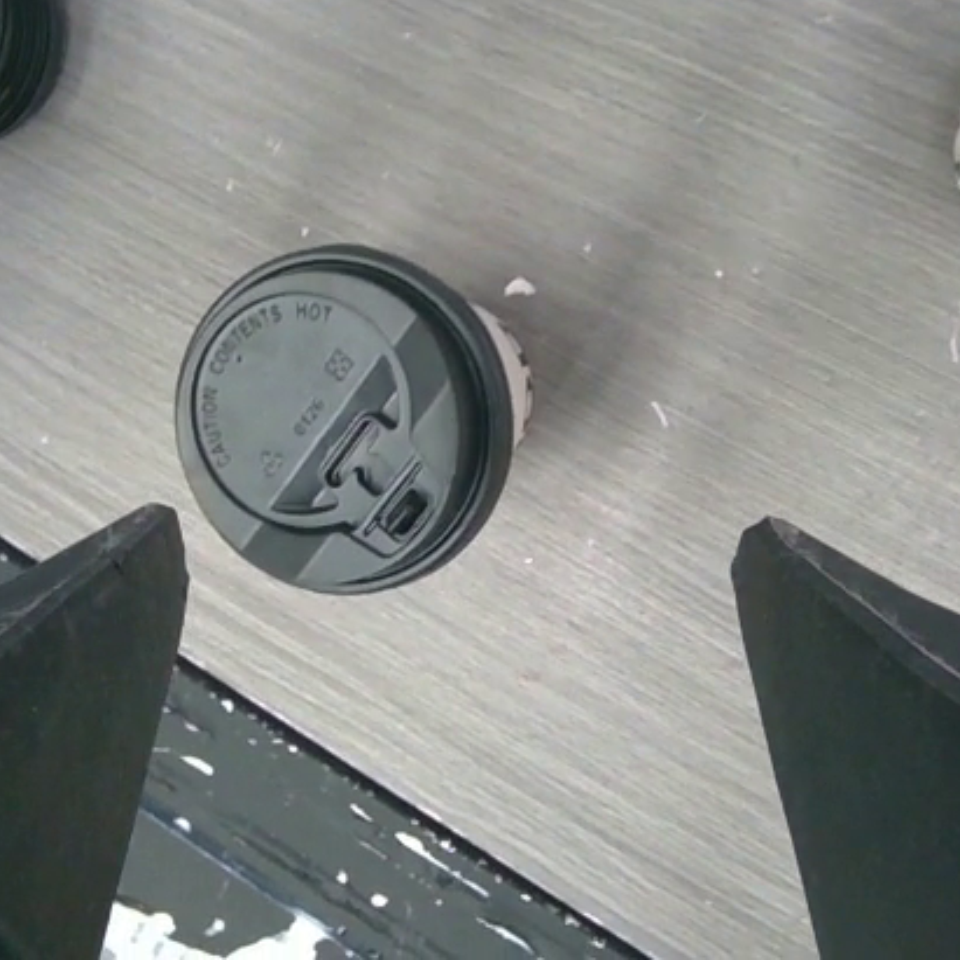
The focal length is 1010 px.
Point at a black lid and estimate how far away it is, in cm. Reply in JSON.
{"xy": [342, 398], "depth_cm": 24.9}
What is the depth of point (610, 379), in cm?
35.0
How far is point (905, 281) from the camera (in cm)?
32.4
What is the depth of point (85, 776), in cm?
11.1
